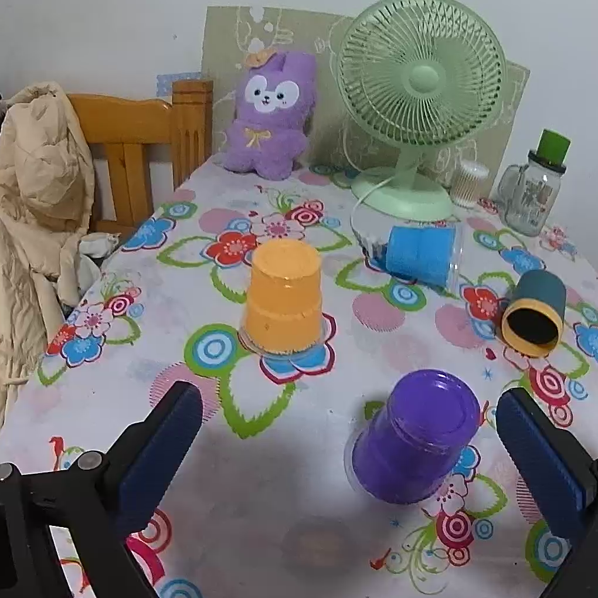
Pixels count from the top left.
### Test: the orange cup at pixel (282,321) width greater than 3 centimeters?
Yes

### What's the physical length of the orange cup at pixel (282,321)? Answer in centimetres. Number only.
9.1

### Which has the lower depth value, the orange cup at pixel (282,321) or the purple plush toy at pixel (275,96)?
orange cup

